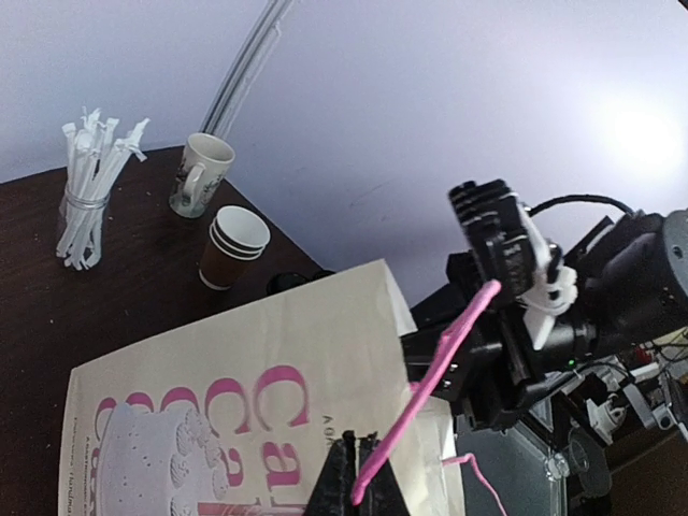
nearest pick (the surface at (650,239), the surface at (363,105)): the surface at (650,239)
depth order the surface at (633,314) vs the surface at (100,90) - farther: the surface at (100,90)
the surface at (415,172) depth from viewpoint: 27.3 in
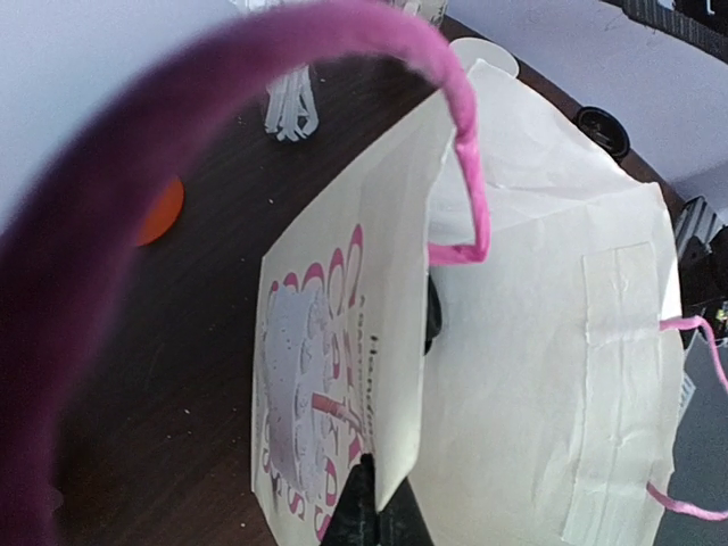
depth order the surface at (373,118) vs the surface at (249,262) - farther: the surface at (373,118)
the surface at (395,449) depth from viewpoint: 3.1 in
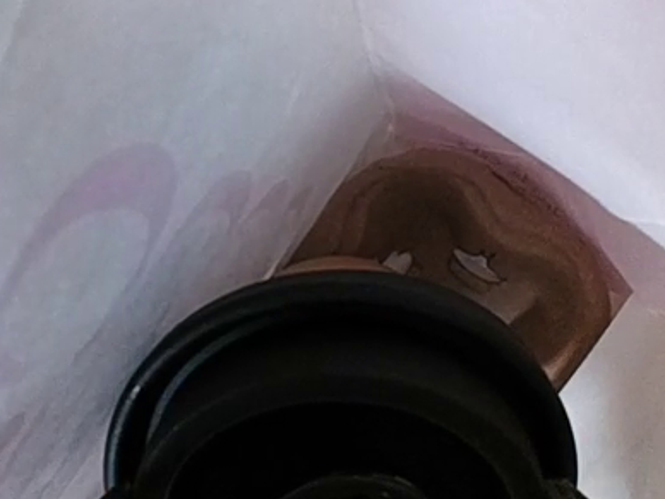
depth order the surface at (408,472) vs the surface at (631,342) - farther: the surface at (631,342)
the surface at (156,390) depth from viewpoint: 3.7 in
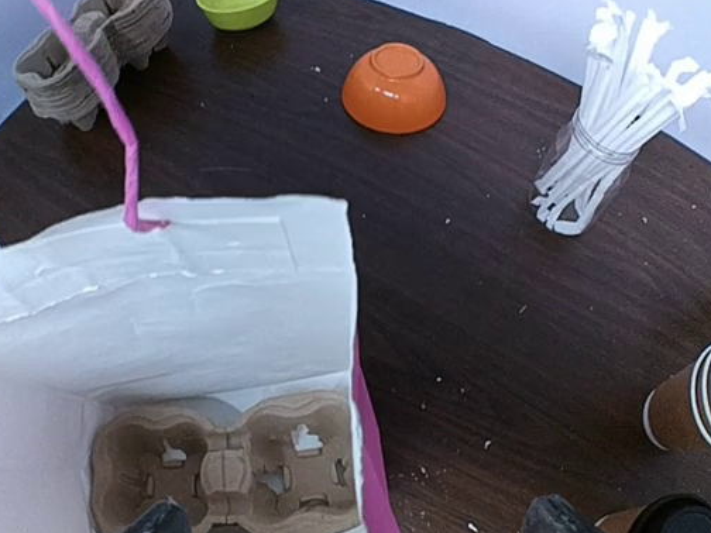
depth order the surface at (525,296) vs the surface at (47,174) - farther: the surface at (47,174)
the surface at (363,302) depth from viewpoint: 16.2 in
